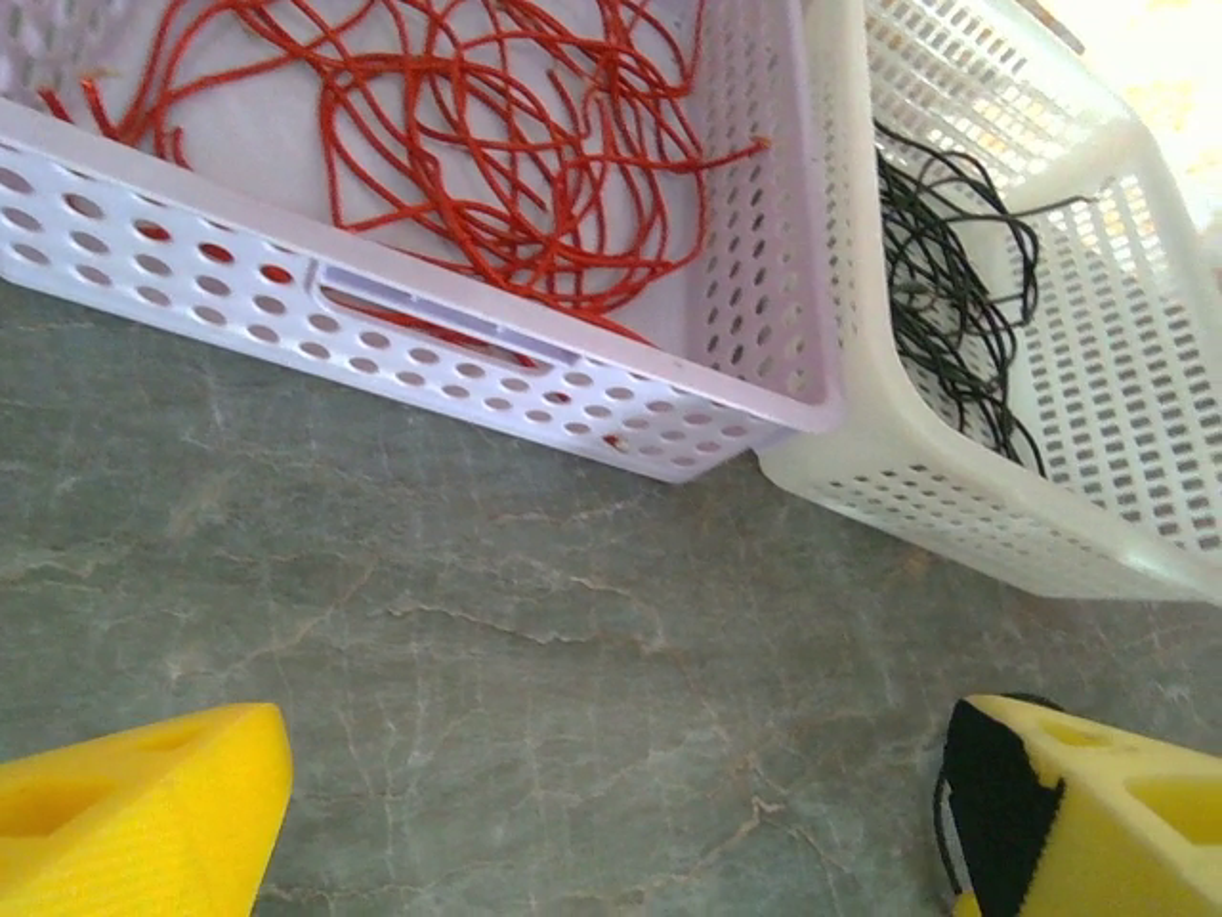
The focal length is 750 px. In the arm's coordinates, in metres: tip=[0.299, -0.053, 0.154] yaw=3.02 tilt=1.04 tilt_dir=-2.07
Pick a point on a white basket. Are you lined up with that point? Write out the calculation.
White basket: at (107, 228)
Where the gripper would land if lowered vertically: (343, 799)
Offset right in the image: about -0.086 m
Offset up in the image: about 0.121 m
Image right, in the arm's axes = (cos(yaw), sin(yaw)) = (cos(3.02), sin(3.02)) = (-0.993, 0.121)
Image up, in the arm's axes = (-sin(yaw), cos(yaw)) = (-0.121, -0.993)
Move = offset right * image right + offset up * image up = -0.086 * (-0.993, 0.121) + 0.121 * (-0.121, -0.993) = (0.071, -0.131) m
Target = tip + move = (0.299, -0.053) + (0.071, -0.131) = (0.370, -0.184) m
Distance to move = sqrt(0.071^2 + (-0.131)^2) = 0.149 m
Lined up (within 0.02 m)? 0.149 >= 0.02, so no
